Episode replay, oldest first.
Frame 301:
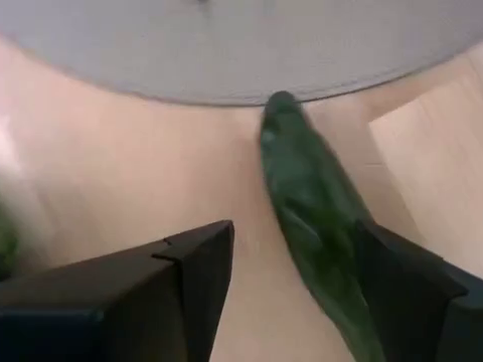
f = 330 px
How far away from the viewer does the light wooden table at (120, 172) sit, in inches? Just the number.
5.7
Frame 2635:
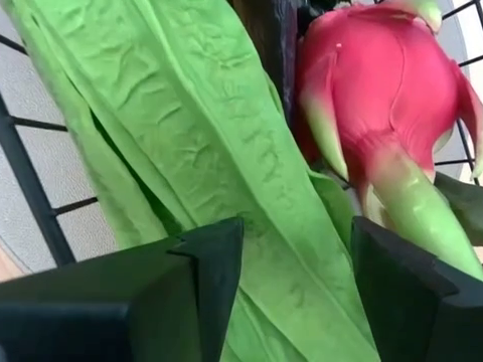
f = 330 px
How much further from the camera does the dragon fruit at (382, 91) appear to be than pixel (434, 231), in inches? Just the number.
0.8
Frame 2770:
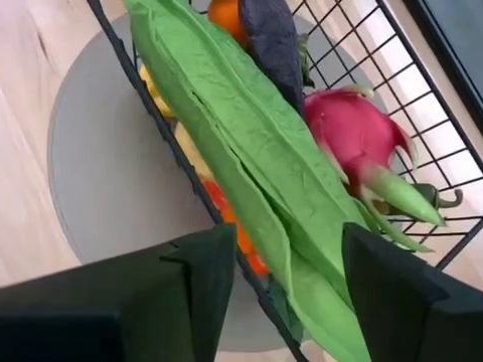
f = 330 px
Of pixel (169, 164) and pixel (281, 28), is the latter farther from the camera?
no
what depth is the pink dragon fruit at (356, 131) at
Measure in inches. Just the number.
10.1
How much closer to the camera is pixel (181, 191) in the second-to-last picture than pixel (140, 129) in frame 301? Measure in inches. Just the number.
1.1
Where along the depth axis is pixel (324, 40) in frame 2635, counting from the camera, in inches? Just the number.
5.9
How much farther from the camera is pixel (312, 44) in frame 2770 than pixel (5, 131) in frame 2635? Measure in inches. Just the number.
11.6
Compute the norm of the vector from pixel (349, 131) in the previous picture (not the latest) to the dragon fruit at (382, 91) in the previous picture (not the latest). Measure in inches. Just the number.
1.0
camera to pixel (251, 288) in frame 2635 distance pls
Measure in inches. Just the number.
4.5
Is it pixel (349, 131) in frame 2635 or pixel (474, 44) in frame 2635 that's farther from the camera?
pixel (474, 44) in frame 2635
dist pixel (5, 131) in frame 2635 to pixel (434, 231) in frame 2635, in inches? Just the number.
6.4
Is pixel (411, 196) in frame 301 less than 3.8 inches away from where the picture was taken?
no
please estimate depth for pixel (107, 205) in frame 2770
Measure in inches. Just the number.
11.3
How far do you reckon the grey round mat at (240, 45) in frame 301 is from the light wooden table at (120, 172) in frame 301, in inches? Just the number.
2.9
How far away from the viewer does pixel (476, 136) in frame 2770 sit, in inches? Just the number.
18.3
